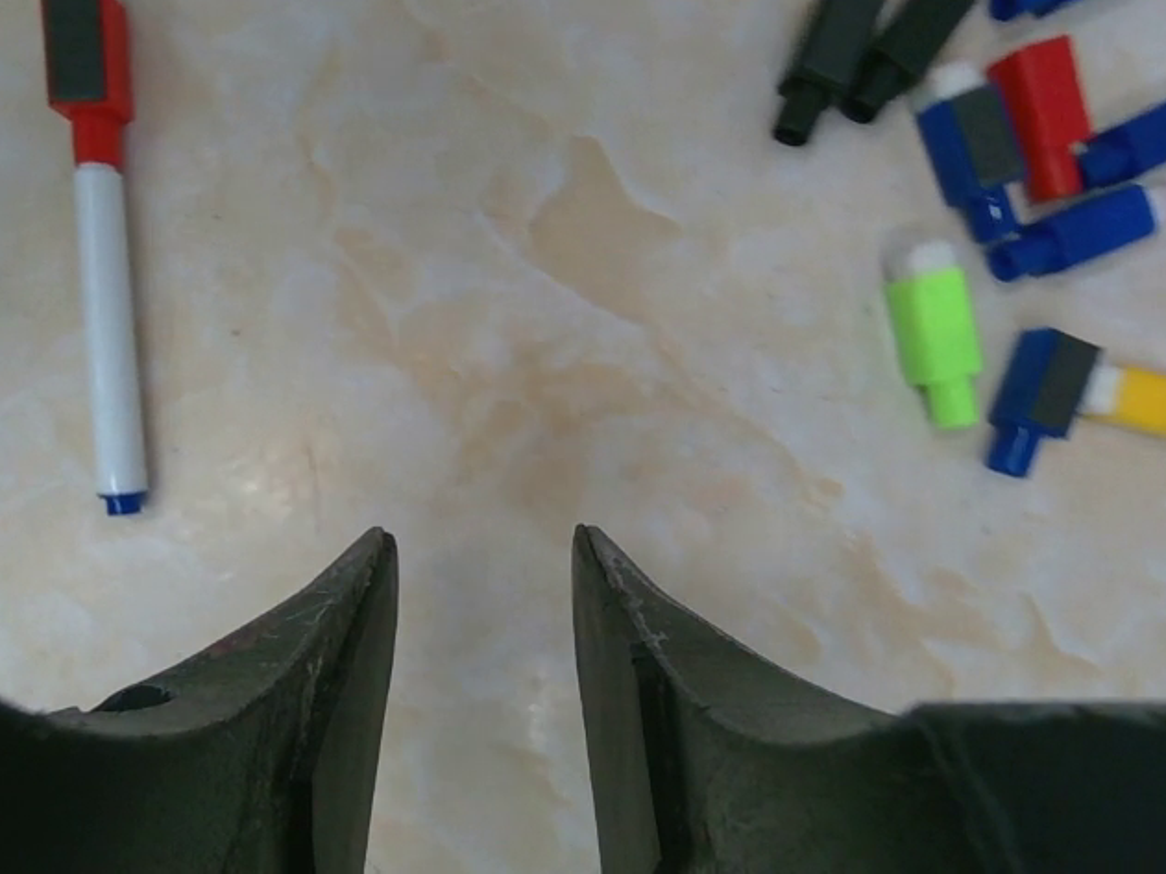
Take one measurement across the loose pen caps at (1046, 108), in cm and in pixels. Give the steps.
Actual size ≈ 3.4 cm
Edge pixels: (1026, 46), (1075, 193)
Apparent size = √((1075 − 1026)² + (193 − 46)²) = 155 px
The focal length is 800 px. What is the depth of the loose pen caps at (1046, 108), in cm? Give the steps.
Depth = focal length × actual size / apparent size = 800 × 3.4 / 155 = 17.5 cm
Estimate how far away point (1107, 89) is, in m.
0.18
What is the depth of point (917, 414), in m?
0.18
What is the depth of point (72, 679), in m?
0.17
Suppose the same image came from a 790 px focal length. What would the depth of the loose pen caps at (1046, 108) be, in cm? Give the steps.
Depth = focal length × actual size / apparent size = 790 × 3.4 / 155 = 17.3 cm
